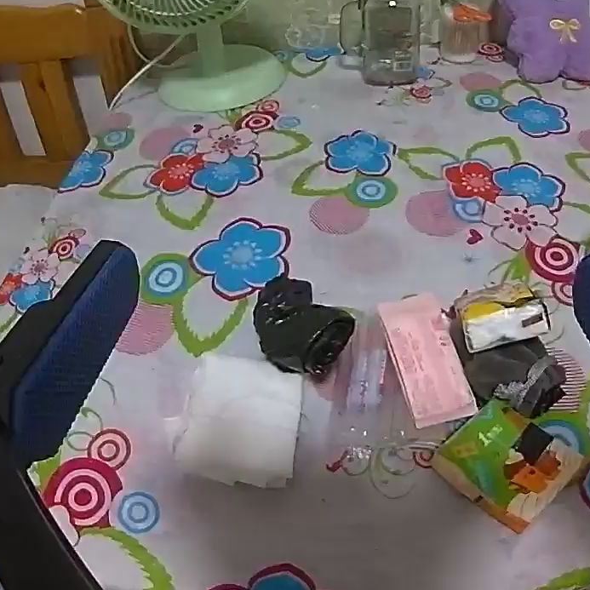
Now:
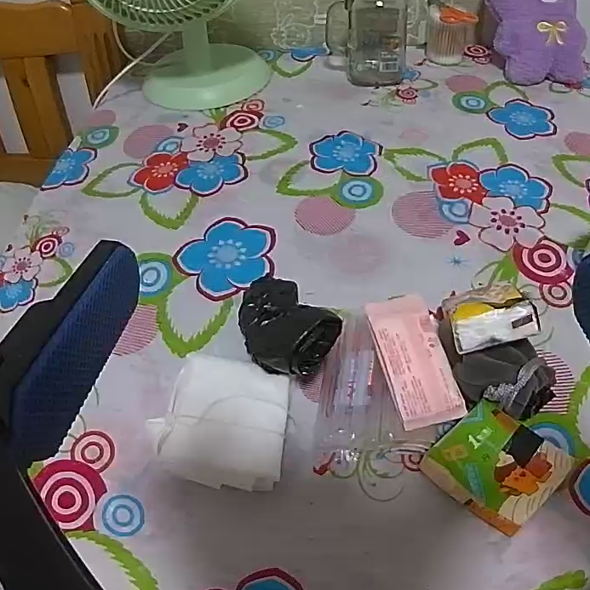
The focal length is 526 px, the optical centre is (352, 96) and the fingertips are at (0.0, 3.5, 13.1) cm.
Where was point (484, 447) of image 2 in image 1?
[494, 444]
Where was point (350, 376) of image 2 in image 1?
[362, 374]
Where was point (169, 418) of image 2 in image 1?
[185, 417]
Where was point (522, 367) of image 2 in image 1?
[532, 365]
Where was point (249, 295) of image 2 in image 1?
[264, 295]
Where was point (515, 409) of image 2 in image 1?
[525, 407]
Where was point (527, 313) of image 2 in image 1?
[537, 312]
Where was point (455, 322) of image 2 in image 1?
[466, 321]
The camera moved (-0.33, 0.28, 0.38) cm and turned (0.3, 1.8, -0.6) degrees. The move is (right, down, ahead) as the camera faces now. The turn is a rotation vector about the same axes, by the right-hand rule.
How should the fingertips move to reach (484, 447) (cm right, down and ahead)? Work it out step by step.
In image 1: (494, 444)
Lens distortion: too large to triangulate
Depth by eye ≈ 23.5 cm
Right of the camera ≈ 7.3 cm
Down from the camera ≈ 19.3 cm
Offset = (right, down, depth) − fingertips = (7.3, 19.3, 23.5) − (0.0, 3.5, 13.1) = (7.3, 15.8, 10.4) cm
Would the fingertips close on that exact spot? no
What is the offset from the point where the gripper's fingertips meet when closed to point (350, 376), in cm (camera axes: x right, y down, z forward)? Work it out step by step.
In image 1: (362, 374)
Lens distortion: too large to triangulate
Depth by eye ≈ 29.3 cm
Right of the camera ≈ -0.2 cm
Down from the camera ≈ 17.4 cm
Offset = (right, down, depth) − fingertips = (-0.2, 17.4, 29.3) − (0.0, 3.5, 13.1) = (-0.2, 13.9, 16.2) cm
Would the fingertips close on that exact spot? no
